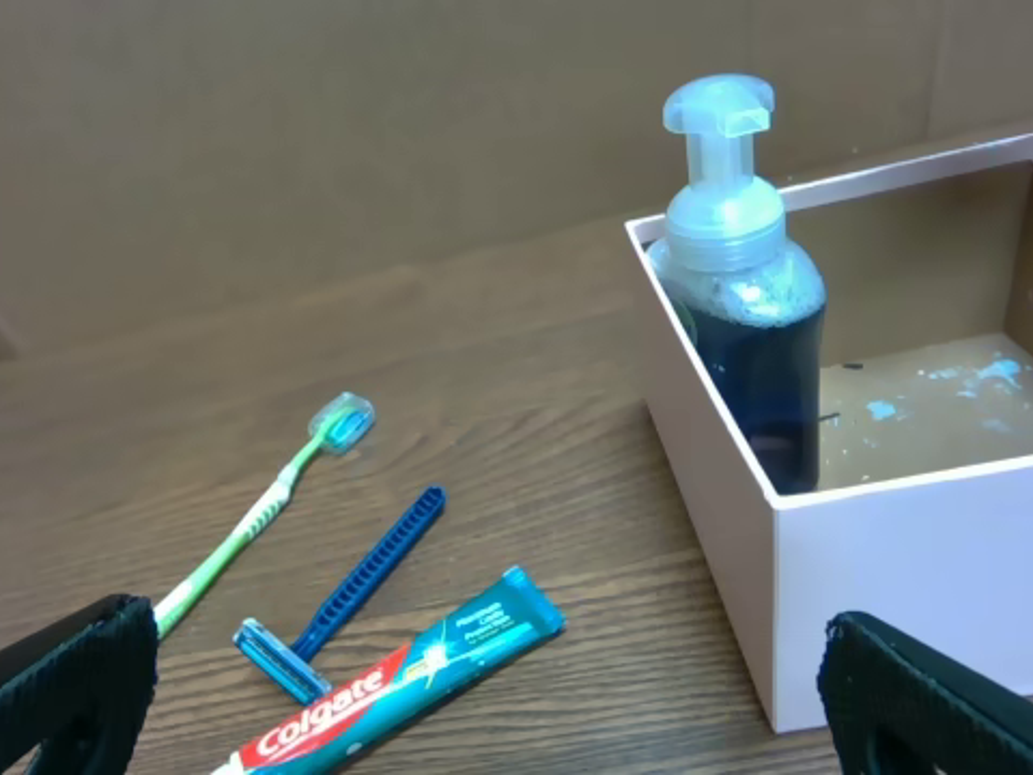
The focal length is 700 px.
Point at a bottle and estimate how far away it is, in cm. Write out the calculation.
Position in the image: (739, 280)
Opposite edges: (674, 306), (815, 268)
Apparent size = √((815 − 674)² + (306 − 268)²) = 146 px
Real size ≈ 5.1 cm
Distance = focal length × real size / apparent size = 700 × 5.1 / 146 = 24.5 cm
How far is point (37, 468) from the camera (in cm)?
46.4
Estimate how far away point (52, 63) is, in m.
0.489
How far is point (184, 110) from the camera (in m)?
0.516
